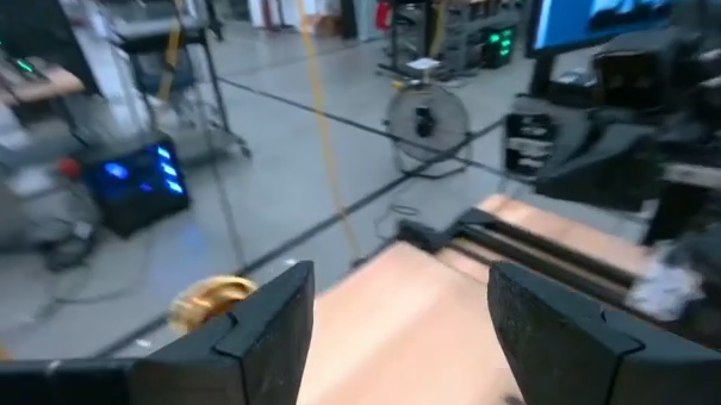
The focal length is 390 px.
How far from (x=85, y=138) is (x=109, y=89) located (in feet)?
5.429

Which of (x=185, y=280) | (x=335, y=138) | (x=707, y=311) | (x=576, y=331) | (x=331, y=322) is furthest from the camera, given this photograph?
(x=335, y=138)

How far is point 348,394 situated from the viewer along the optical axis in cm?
31.5

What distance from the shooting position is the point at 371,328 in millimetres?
374

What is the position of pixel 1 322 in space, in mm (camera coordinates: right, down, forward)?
(-1650, 551, 1759)

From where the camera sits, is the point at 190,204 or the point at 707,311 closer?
the point at 707,311

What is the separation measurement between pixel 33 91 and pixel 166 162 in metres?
0.687

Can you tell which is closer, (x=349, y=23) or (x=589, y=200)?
(x=589, y=200)

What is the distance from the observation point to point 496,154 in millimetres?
2926

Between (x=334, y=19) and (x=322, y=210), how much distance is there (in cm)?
438.3

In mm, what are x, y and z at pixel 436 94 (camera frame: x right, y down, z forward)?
(486, -687, 2459)

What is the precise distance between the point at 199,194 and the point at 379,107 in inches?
78.05

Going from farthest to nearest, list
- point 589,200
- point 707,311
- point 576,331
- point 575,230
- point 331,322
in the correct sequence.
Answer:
point 575,230
point 707,311
point 331,322
point 589,200
point 576,331

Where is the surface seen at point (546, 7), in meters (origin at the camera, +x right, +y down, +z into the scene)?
(0.363, -0.380, 0.747)

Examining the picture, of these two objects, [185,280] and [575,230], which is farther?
[185,280]

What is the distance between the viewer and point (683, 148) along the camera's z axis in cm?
23.9

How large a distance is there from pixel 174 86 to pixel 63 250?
154.0 centimetres

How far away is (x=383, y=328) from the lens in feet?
1.223

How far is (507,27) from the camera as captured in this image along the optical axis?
4.620 m

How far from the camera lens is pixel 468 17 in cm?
429.6

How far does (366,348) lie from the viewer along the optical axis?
0.354 m

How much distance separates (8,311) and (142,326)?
71.3cm

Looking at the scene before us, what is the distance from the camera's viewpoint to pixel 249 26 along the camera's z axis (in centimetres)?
610.9
